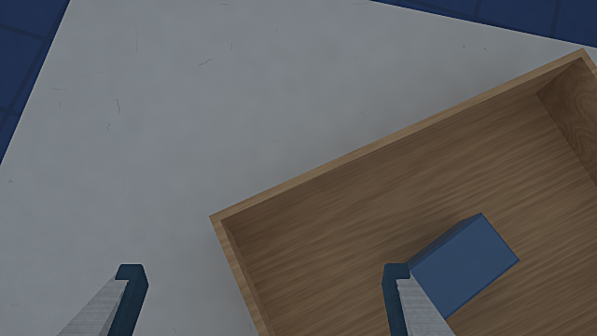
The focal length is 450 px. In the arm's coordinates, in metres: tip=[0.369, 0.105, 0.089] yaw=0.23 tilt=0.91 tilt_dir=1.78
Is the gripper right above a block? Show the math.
Block: at (461, 263)
Going straight down, the gripper lands at: (273, 282)
Gap right in the image ≈ 0.083 m
Gap up in the image ≈ 0.007 m
Image right, in the arm's axes = (cos(yaw), sin(yaw)) = (cos(0.23), sin(0.23)) = (0.974, 0.228)
Image up, in the arm's axes = (-sin(yaw), cos(yaw)) = (-0.228, 0.974)
Move = gap right × image right + gap up × image up = 0.083 × (0.974, 0.228) + 0.007 × (-0.228, 0.974) = (0.079, 0.026) m
New position = tip + move = (0.369, 0.105) + (0.079, 0.026) = (0.448, 0.131) m
Distance to move = √(0.079² + 0.026²) = 0.083 m
Lined up (within 0.02 m)? 0.083 ≥ 0.02, so no
